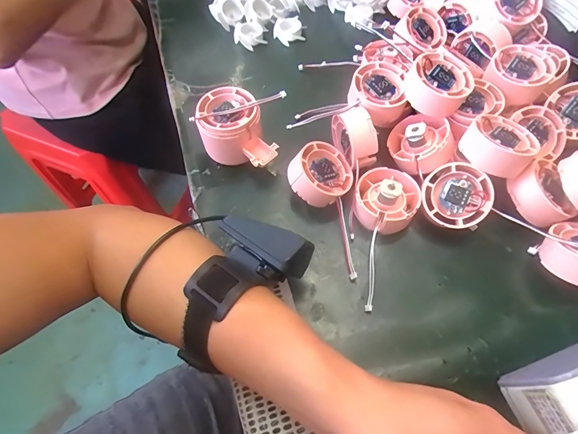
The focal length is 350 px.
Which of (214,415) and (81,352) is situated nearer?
(214,415)

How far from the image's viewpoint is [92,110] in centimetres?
58.9

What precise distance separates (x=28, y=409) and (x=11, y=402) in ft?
0.15

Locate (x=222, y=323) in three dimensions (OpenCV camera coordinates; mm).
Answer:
(-41, 65, 215)

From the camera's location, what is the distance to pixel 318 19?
0.46 m

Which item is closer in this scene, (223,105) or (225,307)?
(225,307)

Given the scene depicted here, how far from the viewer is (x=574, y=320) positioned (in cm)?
26.3

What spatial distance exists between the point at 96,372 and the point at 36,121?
71.5 centimetres

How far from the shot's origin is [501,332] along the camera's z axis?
10.24 inches

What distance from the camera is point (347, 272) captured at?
0.29 metres

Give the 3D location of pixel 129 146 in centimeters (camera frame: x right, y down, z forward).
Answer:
(-32.4, -14.3, 71.1)

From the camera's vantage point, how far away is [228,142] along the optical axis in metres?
0.32

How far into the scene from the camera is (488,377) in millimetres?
246

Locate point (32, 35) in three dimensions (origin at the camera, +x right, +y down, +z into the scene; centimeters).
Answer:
(-29.8, -21.0, 40.6)

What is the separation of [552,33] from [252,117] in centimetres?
32.5

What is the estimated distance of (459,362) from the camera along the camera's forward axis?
251 millimetres

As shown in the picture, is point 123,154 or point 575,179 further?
point 123,154

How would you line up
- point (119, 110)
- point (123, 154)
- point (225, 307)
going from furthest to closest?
point (123, 154) → point (119, 110) → point (225, 307)

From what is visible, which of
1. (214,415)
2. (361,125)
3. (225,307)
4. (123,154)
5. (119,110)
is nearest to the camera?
(225,307)

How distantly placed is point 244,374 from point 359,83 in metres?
0.26

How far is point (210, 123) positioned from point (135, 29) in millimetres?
495

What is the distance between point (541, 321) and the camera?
10.40 inches

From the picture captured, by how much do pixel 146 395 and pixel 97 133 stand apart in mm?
459
